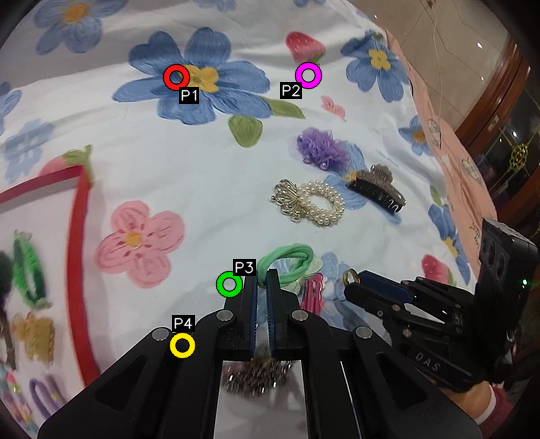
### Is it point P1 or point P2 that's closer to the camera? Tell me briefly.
I'd say point P1.

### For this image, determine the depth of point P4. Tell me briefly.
Roughly 2.5 inches.

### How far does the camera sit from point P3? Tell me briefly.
Close to 6.3 inches.

